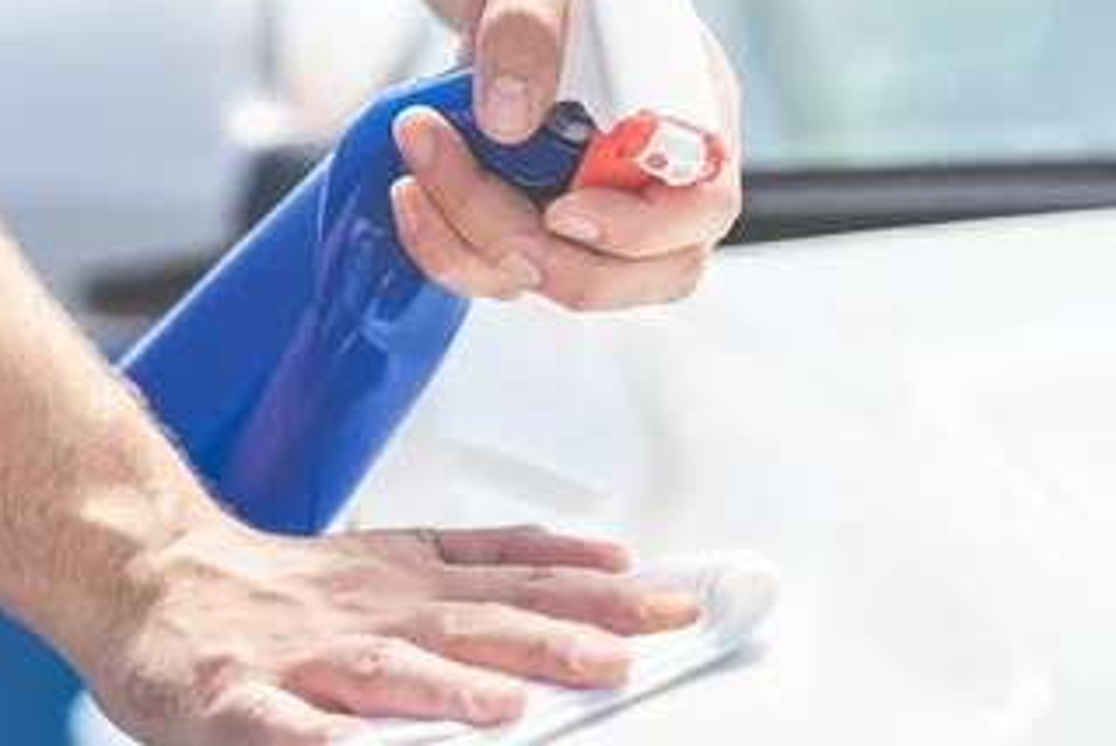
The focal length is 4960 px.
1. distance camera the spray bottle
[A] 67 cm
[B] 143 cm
B
